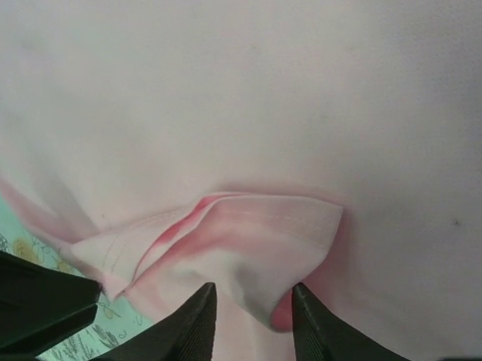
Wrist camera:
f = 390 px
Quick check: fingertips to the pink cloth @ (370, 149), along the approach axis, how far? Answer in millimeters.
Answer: Approximately 29 millimeters
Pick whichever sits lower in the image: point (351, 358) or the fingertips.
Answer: Point (351, 358)
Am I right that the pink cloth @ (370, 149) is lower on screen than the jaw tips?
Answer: No
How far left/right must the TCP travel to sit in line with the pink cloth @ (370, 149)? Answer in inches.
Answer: 1.6 inches to the right
